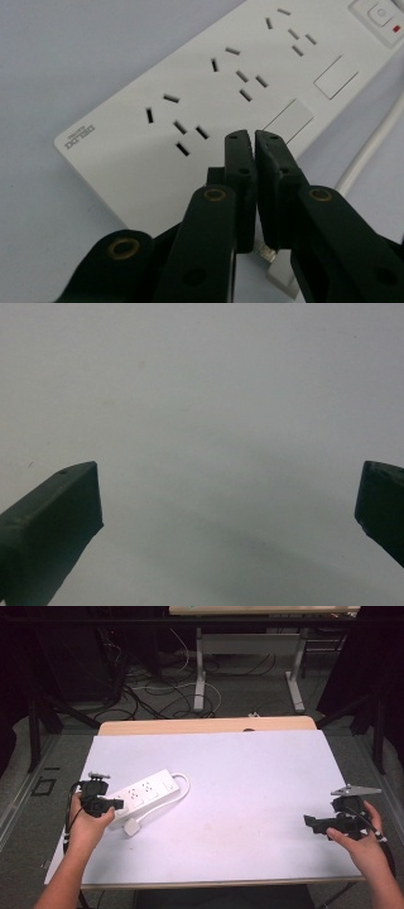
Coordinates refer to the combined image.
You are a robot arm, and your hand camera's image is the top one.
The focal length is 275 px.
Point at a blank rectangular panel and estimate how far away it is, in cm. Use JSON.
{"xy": [288, 119], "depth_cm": 14.7}
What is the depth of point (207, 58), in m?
0.148
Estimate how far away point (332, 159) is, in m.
0.173
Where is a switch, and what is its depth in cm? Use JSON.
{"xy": [379, 13], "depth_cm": 17.5}
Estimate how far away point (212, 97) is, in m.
0.143
